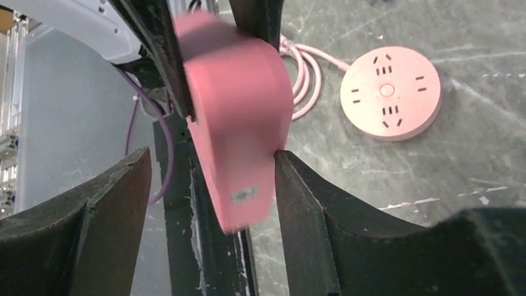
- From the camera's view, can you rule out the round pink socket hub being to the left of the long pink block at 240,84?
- Yes
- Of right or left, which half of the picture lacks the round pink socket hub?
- Left
